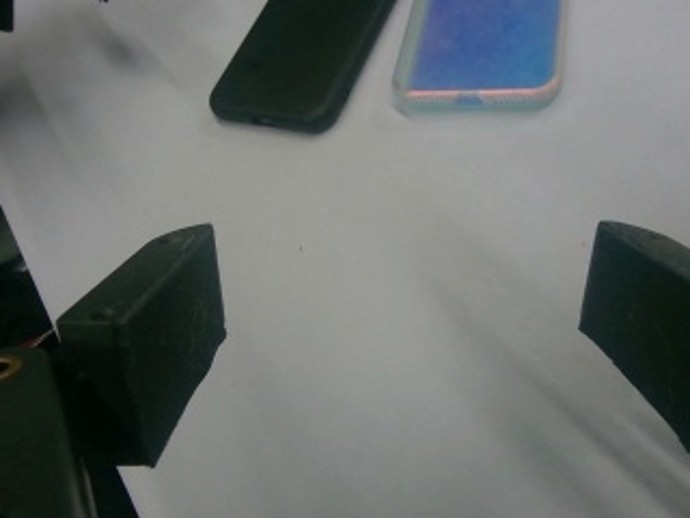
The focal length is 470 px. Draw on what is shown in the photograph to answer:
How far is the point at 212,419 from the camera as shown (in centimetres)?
18.5

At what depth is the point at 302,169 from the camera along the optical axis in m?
0.224

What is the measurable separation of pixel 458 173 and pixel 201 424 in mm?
144

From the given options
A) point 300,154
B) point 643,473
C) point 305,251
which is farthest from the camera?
point 300,154

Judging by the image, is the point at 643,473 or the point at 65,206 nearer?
the point at 643,473

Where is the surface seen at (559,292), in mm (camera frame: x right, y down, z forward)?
(75, 12, 160)

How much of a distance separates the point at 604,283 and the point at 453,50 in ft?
0.542

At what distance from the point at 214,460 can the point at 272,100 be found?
166 mm

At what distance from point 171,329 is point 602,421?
129 mm

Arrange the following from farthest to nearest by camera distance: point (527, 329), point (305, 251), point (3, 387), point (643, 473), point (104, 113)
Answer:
point (104, 113) → point (305, 251) → point (527, 329) → point (643, 473) → point (3, 387)

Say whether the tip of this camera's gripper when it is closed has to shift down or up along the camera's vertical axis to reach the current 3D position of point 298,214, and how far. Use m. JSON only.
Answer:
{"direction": "up", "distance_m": 0.026}

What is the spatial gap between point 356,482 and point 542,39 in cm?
19.8

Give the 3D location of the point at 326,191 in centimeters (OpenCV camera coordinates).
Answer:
(-0.8, -3.1, 21.4)

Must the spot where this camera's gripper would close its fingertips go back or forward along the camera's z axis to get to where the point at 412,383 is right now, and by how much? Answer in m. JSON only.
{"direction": "forward", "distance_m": 0.052}

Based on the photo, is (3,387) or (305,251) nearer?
(3,387)

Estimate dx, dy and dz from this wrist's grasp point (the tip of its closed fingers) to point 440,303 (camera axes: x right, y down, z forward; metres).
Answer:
(0.021, 0.010, 0.061)

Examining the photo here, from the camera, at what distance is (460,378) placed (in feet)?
0.521

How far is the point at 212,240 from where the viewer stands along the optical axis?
0.308 ft

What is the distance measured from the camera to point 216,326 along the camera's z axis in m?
0.096

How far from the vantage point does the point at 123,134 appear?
282 millimetres

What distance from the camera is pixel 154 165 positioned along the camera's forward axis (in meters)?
0.262

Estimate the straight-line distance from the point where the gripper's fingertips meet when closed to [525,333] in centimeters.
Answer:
6.9

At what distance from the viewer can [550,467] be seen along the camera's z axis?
0.139m

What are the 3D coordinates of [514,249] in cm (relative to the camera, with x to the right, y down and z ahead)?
(6.3, -0.4, 17.2)

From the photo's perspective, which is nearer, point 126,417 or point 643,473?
point 126,417

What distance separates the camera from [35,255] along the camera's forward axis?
10.28 inches

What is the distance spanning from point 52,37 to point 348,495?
1.293ft
